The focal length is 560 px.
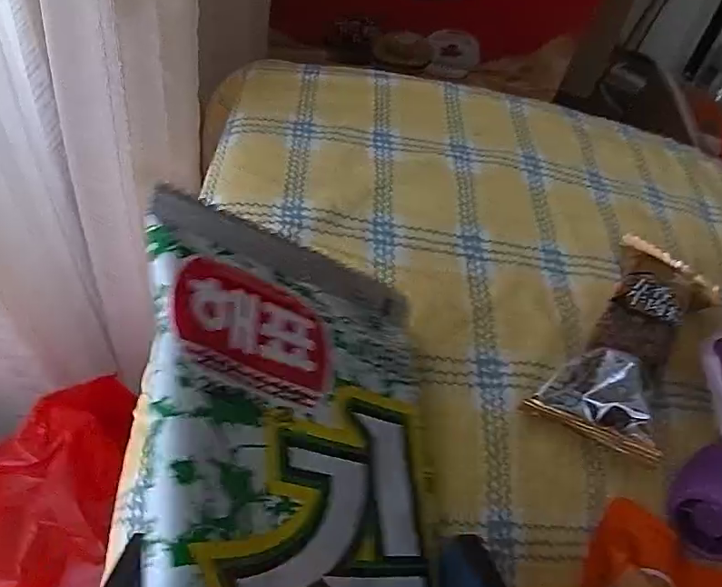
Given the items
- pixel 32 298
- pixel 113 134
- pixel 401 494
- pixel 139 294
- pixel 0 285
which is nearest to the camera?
pixel 401 494

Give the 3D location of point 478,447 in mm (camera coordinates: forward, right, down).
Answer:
(137, 30, 38)

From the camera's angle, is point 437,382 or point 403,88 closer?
point 437,382

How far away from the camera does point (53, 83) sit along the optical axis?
155mm

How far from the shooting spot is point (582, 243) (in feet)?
0.627

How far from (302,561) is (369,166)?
0.141m

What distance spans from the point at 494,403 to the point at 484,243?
0.058 metres

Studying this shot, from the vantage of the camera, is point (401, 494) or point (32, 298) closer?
point (401, 494)

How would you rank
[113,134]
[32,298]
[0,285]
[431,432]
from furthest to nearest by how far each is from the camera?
[32,298] > [0,285] > [113,134] > [431,432]

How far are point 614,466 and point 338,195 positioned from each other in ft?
0.389

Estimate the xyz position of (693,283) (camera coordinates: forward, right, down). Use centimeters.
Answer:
(16.2, 10.9, -0.8)

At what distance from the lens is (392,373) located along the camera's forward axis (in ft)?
0.430

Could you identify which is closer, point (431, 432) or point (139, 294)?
point (431, 432)

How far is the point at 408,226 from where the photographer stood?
0.181 metres

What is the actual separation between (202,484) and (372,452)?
4.1cm

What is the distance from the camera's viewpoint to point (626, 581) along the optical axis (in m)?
0.117

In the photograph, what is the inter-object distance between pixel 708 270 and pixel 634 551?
5.07 inches

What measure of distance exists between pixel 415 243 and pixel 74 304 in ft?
0.589

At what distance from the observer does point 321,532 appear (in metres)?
0.092

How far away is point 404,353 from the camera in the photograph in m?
0.141

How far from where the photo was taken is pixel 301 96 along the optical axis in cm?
21.5

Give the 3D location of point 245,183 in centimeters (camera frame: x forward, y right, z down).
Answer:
(18.1, -3.7, -3.7)

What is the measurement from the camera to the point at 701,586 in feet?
0.387
